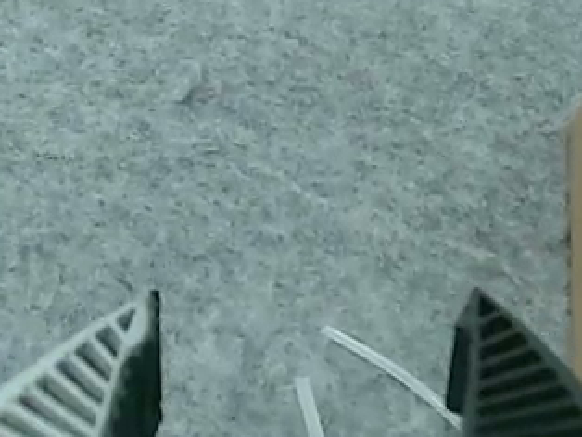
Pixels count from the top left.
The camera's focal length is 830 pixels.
camera-to-point at (308, 228) distance ... 25.4 centimeters
the point at (505, 73) depth estimate ... 33.8 centimeters
farther one between the point at (49, 260) and the point at (115, 410) ... The point at (49, 260)
depth reading for the point at (214, 382) ... 22.3 centimeters
distance from camera to the point at (451, 304) ... 25.4 centimeters
